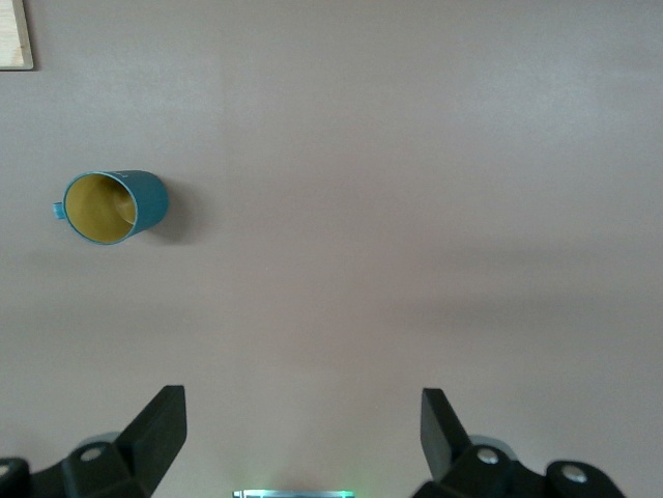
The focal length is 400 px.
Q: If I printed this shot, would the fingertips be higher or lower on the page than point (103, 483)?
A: higher
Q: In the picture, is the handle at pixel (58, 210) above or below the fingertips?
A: above
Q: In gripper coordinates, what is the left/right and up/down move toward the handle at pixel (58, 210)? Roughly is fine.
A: 31 centimetres left, then 7 centimetres up
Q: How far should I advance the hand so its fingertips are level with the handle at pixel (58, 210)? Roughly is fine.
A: 31 centimetres
